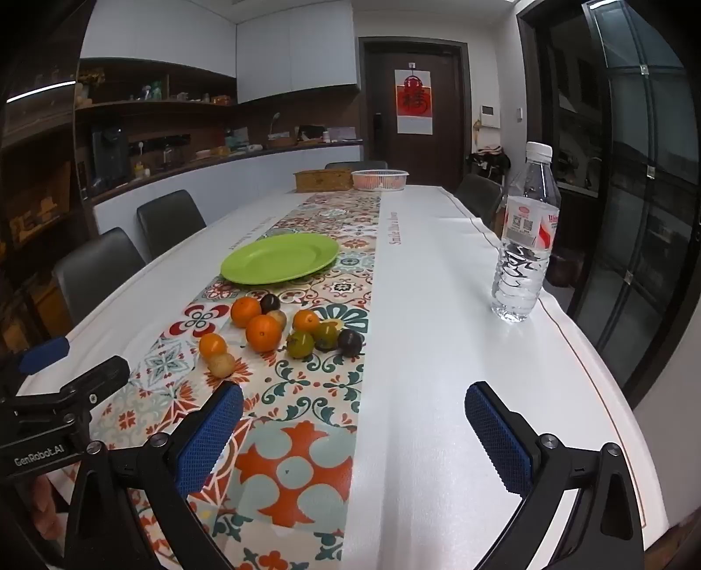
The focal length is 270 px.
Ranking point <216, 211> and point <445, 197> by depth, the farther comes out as point <216, 211>.
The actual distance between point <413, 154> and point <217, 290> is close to 2425 mm.
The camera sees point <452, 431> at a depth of 195 mm.
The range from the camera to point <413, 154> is 2252 mm.
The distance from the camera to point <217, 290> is 416 mm.
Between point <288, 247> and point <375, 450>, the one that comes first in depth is point <375, 450>.
